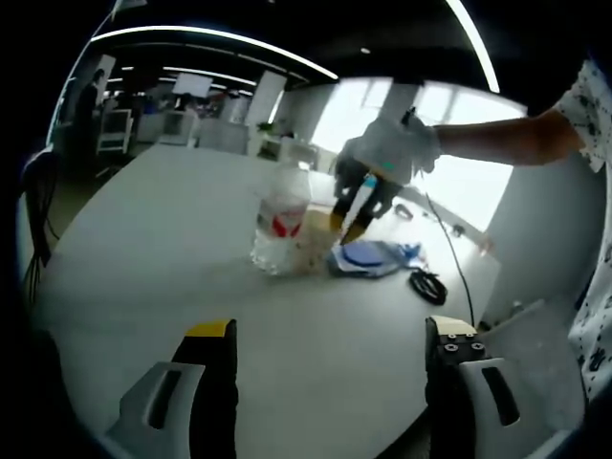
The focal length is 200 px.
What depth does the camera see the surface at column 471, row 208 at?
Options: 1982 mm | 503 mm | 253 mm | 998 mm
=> 1982 mm
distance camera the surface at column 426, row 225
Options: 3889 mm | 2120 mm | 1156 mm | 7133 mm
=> 1156 mm
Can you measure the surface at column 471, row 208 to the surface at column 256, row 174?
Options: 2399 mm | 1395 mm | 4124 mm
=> 2399 mm
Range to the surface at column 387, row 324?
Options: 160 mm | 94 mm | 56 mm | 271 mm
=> 271 mm
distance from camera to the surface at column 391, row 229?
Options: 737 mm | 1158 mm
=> 737 mm
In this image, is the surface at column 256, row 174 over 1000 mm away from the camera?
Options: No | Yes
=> No
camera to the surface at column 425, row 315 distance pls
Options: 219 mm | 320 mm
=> 320 mm
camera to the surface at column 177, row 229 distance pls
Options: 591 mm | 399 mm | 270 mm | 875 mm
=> 270 mm
